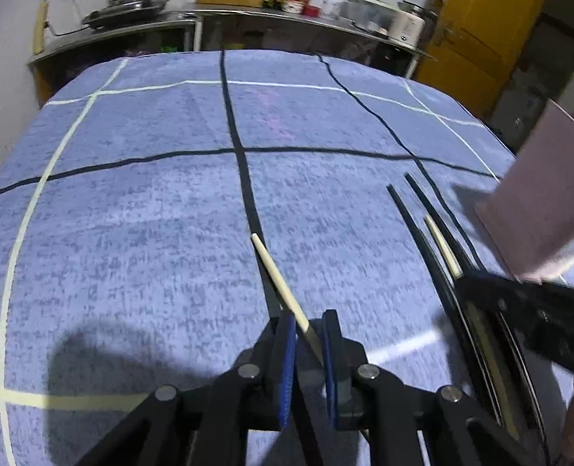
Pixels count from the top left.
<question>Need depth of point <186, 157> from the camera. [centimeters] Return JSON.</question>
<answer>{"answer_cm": 18.1}</answer>
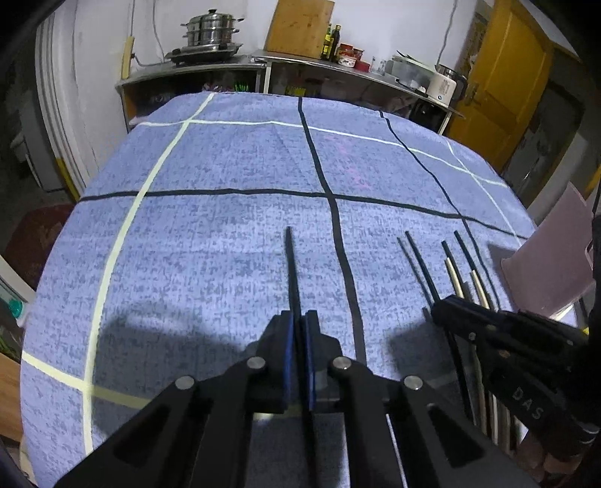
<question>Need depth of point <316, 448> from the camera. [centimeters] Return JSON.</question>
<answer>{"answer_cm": 8.7}</answer>
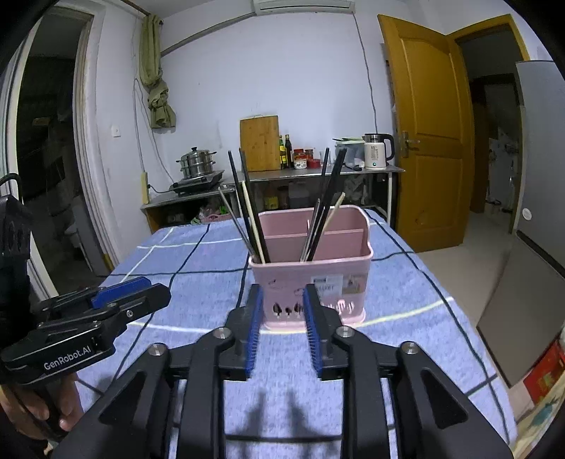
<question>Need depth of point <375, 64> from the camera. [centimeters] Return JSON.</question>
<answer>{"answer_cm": 125.4}</answer>
